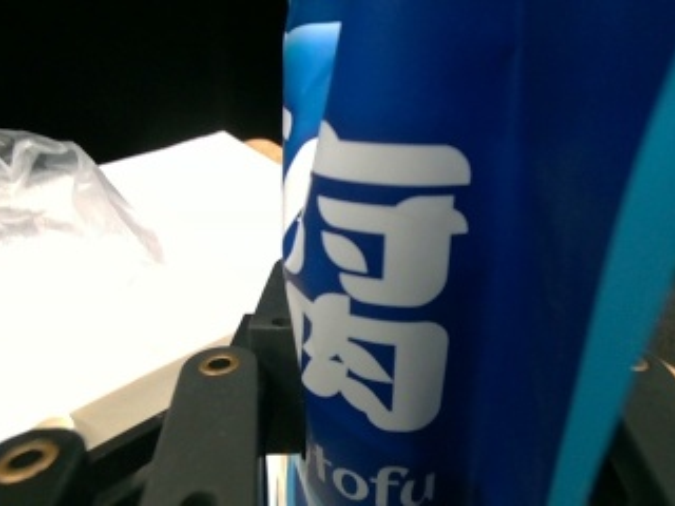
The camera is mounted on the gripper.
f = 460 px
Tell me if the point at (448,380) is beyond 130mm from the camera. No
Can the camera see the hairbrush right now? No
Looking at this photo, what's the depth of the point at (106,190) (millimeters)? No need to be exact. About 342mm
Can the camera see the pouch right now? Yes
